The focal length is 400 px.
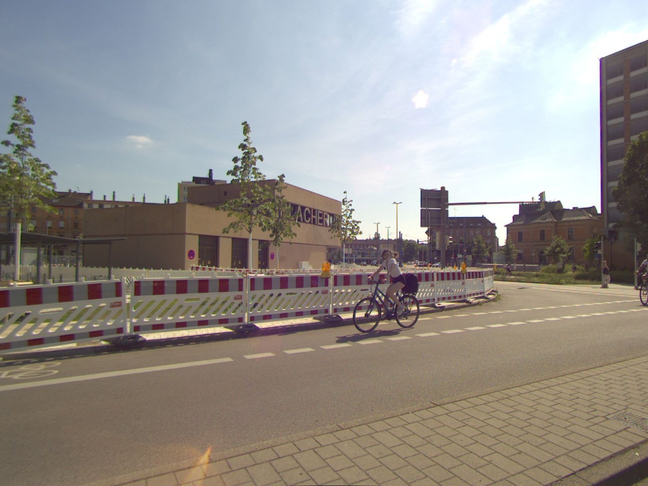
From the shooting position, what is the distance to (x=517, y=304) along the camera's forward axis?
1266 centimetres

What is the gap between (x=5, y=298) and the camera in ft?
20.1

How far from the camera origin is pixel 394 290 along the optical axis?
8.81m

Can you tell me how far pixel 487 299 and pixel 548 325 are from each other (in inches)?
242

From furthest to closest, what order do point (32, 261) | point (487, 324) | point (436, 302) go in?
point (32, 261) → point (436, 302) → point (487, 324)

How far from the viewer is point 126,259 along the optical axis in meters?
25.0

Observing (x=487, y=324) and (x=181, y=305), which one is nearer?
(x=487, y=324)

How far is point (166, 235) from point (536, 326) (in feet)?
67.4

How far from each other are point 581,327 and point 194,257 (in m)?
20.2

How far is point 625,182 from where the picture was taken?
1724 inches

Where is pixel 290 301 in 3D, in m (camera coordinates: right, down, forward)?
(-1.19, 2.00, 14.26)

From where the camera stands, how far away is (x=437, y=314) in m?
10.5

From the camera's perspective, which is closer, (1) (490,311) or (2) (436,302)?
(1) (490,311)

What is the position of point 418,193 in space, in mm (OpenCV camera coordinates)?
(6190, -3088, 25854)

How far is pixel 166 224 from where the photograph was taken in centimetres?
2365

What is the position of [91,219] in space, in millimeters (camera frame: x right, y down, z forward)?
(-15186, -1493, 26574)

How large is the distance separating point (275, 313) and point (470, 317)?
4762 mm

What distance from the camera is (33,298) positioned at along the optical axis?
20.7ft

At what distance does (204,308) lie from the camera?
12.6 m

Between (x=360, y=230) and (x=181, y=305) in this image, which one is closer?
(x=181, y=305)

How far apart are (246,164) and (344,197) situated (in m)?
13.5

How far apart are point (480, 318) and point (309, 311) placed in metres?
4.16

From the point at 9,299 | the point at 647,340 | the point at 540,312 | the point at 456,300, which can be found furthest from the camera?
the point at 456,300
